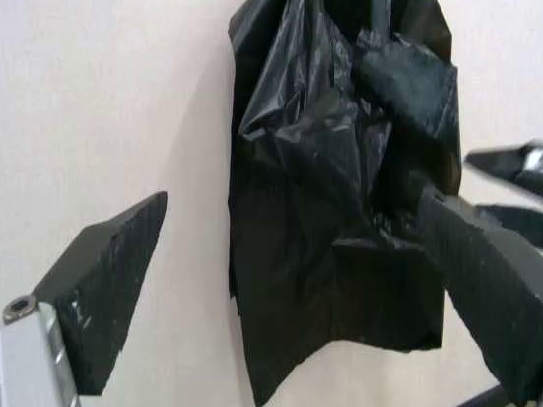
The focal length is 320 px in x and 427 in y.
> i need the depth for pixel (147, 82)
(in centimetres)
roughly 36.8 centimeters
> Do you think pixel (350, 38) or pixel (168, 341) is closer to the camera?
pixel (350, 38)
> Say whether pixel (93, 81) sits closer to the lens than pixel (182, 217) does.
yes
